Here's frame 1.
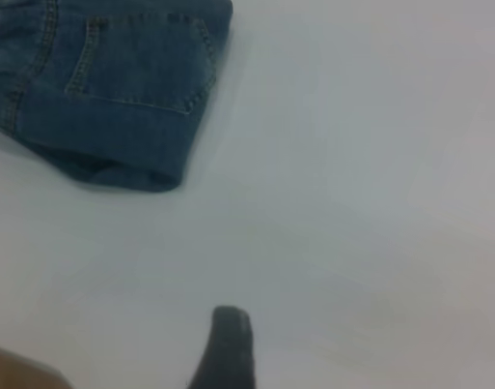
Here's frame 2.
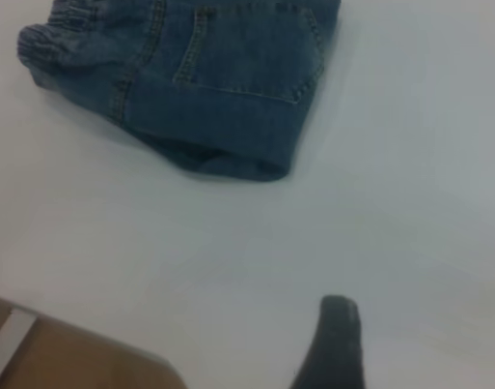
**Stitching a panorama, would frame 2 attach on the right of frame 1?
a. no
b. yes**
a.

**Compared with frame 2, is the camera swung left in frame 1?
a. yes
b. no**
b.

